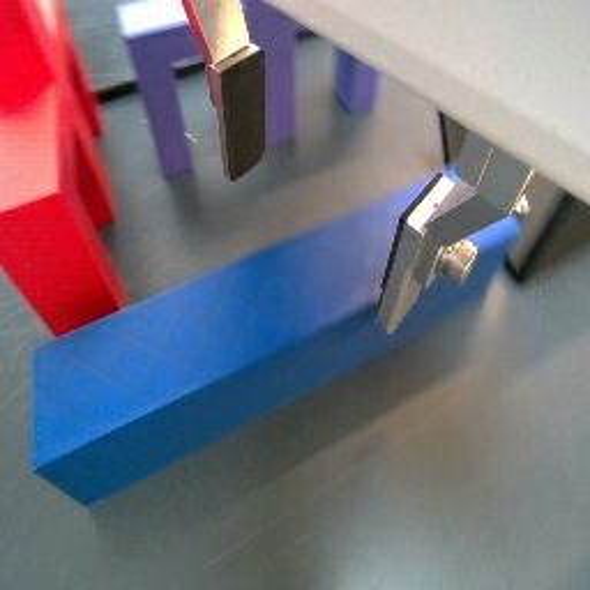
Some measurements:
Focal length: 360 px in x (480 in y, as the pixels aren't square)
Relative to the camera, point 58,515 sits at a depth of 14.2 cm.
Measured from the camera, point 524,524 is 13.7 cm away.
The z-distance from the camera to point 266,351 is 13.1 cm.
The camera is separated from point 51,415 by 12.1 cm.
